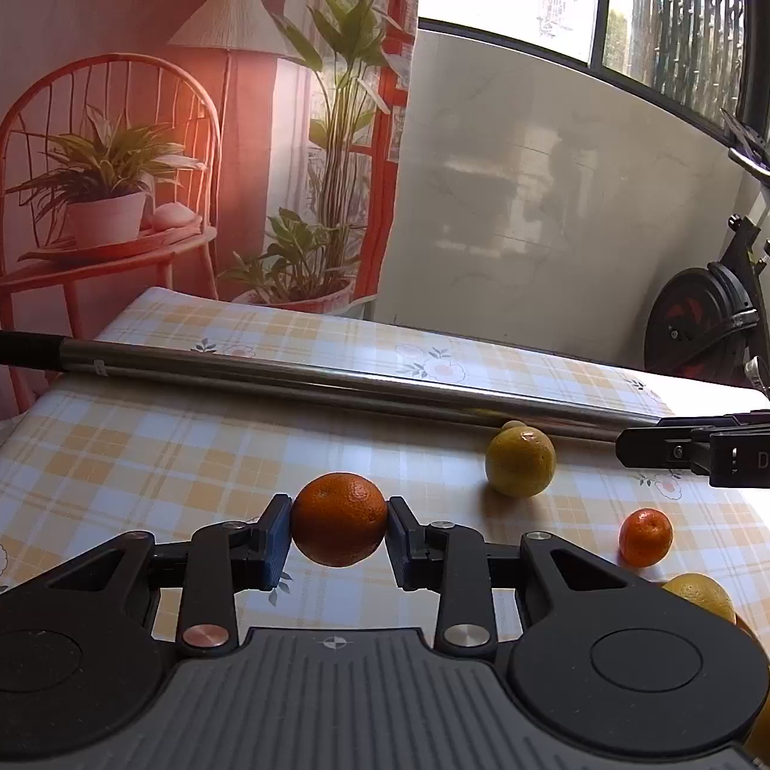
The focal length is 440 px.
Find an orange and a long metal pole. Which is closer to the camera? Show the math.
Orange: at (339, 514), depth ≈ 13.4 cm
Long metal pole: at (385, 394), depth ≈ 31.4 cm
Depths: 13.4 < 31.4
Closer: orange
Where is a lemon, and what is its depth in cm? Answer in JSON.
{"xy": [520, 455], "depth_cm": 24.9}
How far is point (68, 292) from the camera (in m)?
0.645
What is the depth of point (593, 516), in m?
0.262
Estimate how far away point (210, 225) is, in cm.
77.1
